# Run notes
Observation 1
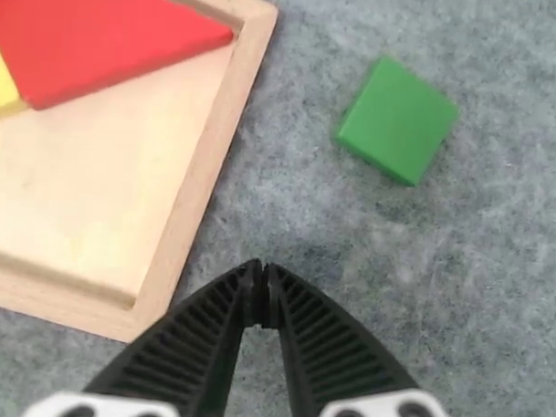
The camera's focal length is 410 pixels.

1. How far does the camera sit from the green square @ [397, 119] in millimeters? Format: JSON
{"estimate_mm": 151}
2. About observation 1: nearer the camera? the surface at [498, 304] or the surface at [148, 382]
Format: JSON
{"estimate": "surface at [148, 382]"}
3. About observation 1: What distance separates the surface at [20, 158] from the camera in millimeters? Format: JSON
{"estimate_mm": 133}
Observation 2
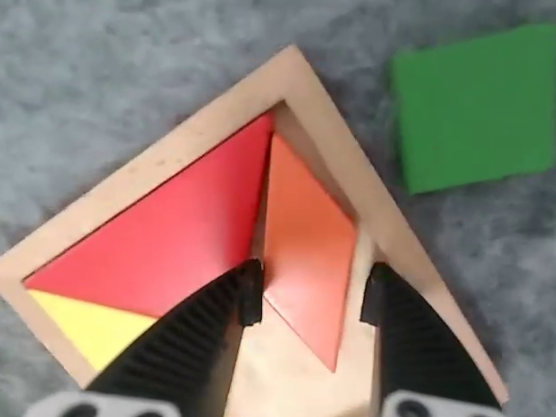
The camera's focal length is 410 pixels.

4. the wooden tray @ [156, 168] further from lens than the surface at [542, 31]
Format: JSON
{"estimate": true}
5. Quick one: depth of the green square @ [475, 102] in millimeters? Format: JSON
{"estimate_mm": 100}
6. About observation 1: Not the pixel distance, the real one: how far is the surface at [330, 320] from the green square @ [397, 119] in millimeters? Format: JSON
{"estimate_mm": 84}
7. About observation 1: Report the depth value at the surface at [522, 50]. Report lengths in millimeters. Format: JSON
{"estimate_mm": 174}
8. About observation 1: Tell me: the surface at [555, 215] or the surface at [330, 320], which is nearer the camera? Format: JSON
{"estimate": "surface at [330, 320]"}
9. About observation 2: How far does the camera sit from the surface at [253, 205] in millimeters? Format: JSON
{"estimate_mm": 119}
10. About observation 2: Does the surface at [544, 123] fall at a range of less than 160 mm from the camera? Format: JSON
{"estimate": true}
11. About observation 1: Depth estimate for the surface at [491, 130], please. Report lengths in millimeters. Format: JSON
{"estimate_mm": 168}
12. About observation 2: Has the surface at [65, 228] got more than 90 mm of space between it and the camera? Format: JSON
{"estimate": true}
